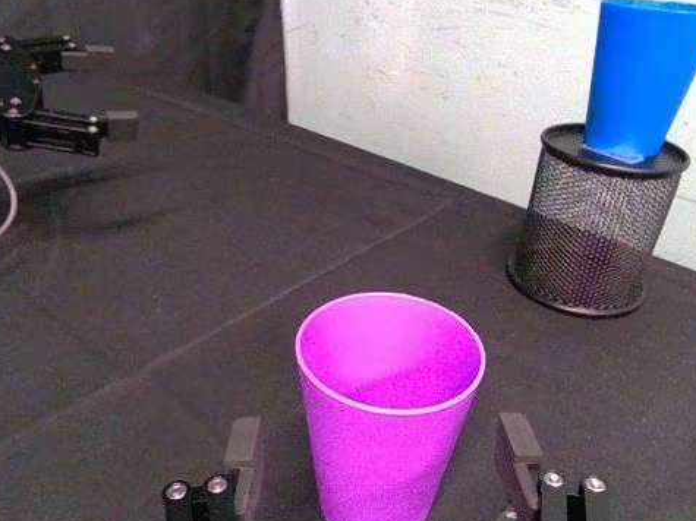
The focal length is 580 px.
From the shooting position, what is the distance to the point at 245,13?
967mm

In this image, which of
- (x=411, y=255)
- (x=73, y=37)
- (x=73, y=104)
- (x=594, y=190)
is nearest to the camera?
(x=594, y=190)

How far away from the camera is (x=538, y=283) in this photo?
37.6 cm

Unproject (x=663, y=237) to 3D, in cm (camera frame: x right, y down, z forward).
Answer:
(37.3, -2.7, 68.6)

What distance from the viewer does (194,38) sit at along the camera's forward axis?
3.027 ft

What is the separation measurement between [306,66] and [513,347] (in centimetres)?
80.7

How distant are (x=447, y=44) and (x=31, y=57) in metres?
0.576

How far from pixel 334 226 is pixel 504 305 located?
0.480ft

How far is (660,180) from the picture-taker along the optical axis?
0.324m

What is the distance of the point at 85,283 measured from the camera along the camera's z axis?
364mm

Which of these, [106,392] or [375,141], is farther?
[375,141]

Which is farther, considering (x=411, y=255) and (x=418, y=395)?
(x=411, y=255)

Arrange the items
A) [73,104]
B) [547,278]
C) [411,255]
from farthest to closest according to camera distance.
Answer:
[73,104] → [411,255] → [547,278]

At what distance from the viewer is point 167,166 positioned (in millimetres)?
537

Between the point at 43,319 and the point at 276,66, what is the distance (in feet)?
2.643

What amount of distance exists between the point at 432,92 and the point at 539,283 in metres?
0.536

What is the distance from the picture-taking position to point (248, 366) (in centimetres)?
30.4

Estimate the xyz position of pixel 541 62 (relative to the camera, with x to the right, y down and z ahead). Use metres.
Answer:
(0.240, -0.247, 0.713)

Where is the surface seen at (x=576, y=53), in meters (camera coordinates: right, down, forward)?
(0.270, -0.245, 0.678)

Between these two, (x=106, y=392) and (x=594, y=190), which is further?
(x=594, y=190)

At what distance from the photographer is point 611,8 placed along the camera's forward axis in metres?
0.316

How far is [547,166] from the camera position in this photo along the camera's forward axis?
13.89 inches

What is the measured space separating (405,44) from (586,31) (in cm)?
27.3
